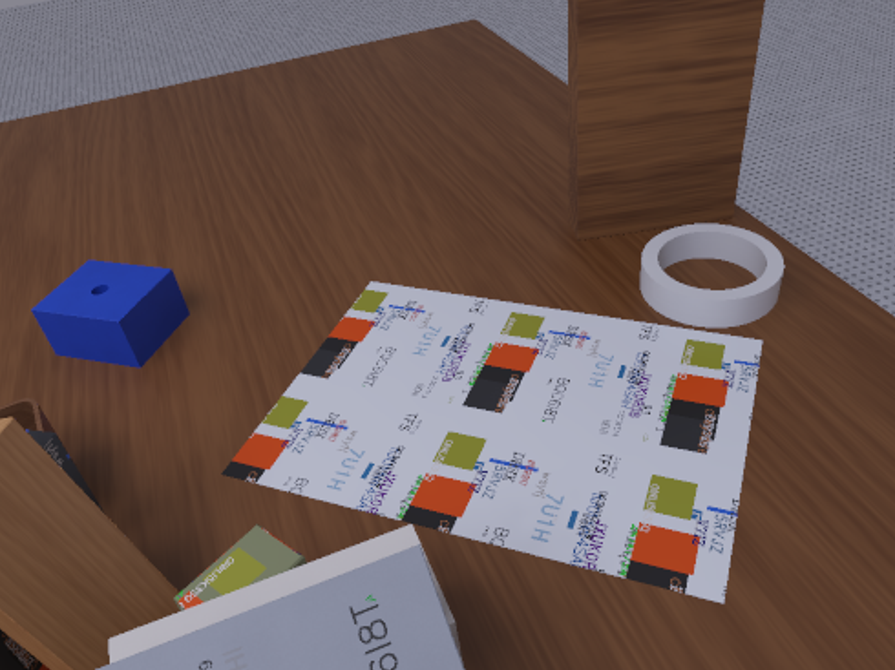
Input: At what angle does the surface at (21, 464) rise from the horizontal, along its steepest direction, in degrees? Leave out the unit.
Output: 75
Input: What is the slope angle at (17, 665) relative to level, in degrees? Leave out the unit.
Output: 90
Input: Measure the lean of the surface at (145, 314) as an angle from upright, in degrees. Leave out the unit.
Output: 0
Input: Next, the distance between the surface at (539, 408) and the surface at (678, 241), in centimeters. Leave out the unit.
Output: 19
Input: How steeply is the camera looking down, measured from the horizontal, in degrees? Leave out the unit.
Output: 38
